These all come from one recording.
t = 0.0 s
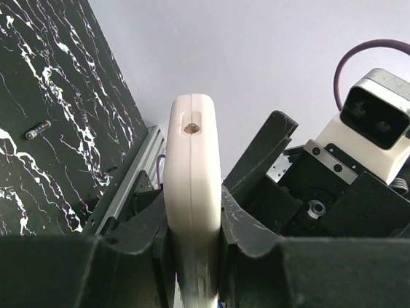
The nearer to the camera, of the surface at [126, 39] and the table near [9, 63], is the table near [9, 63].
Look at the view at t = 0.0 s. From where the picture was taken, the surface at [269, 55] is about 702 mm away.
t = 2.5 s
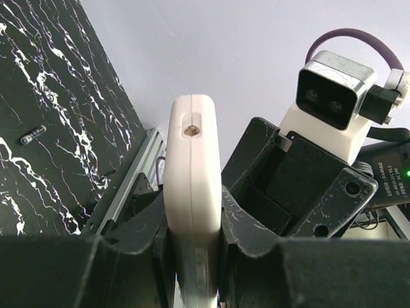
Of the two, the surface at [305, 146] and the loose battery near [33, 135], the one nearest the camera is the surface at [305, 146].
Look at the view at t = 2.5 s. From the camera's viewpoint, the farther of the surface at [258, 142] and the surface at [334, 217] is the surface at [258, 142].
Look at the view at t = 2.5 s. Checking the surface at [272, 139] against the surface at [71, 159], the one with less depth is the surface at [272, 139].
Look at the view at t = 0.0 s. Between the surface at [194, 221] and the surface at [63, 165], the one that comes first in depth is the surface at [194, 221].
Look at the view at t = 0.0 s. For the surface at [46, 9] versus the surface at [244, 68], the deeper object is the surface at [244, 68].
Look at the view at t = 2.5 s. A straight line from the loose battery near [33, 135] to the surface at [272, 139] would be 328 mm long.
